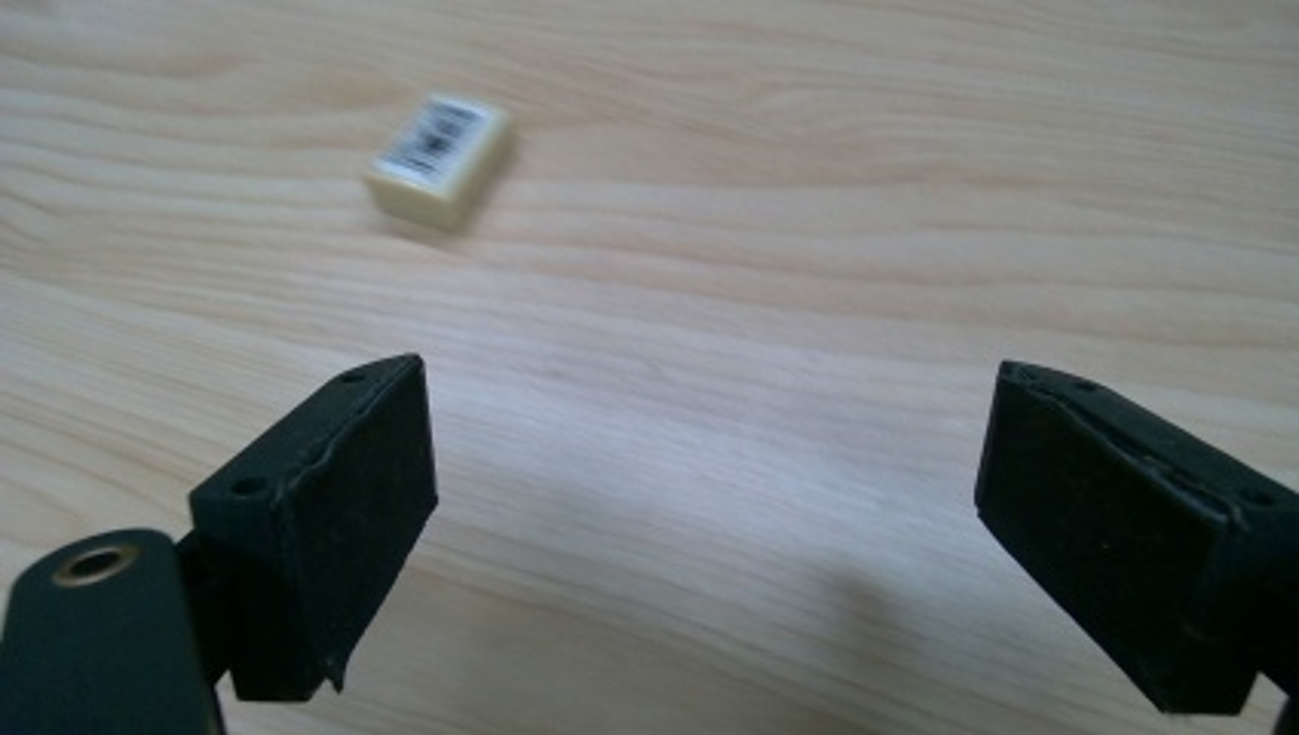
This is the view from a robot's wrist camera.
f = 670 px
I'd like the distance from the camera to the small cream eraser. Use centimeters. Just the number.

14.9

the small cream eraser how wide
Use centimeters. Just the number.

2.2

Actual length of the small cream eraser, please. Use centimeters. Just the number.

3.3

